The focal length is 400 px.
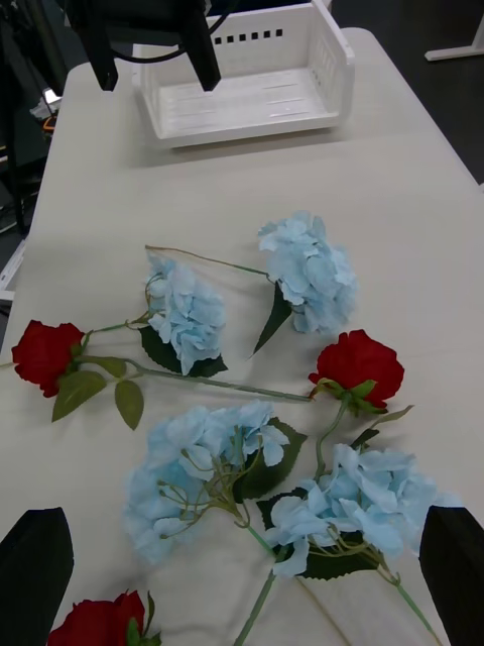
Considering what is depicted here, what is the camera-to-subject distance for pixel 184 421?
0.36 meters

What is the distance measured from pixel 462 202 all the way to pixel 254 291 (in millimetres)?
361

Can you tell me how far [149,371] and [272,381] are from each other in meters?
0.15

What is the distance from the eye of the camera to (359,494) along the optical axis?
0.31 metres

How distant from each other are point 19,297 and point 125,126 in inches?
16.98

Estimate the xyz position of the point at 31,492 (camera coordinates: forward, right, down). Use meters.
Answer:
(0.419, -0.219, 0.179)

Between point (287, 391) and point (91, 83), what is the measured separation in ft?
2.84

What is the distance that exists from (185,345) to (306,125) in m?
0.48

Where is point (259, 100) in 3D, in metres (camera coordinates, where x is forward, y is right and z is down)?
(0.787, 0.046, -0.447)

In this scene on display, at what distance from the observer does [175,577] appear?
0.37 metres

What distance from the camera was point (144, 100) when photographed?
0.67m

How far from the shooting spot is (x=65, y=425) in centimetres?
45.8

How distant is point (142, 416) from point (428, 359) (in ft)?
1.12

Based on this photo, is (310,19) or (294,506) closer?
(294,506)

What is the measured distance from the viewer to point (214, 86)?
1.224 feet

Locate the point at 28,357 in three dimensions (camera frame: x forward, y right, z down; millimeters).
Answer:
(427, -225, 36)

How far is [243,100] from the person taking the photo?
0.79 metres

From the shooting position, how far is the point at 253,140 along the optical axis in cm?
73.1

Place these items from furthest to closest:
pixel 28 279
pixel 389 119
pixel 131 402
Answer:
1. pixel 389 119
2. pixel 28 279
3. pixel 131 402

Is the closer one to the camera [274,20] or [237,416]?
[237,416]

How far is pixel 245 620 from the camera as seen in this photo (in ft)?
1.14

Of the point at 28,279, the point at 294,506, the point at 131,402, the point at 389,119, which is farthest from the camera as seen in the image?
the point at 389,119

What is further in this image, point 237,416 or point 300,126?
point 300,126
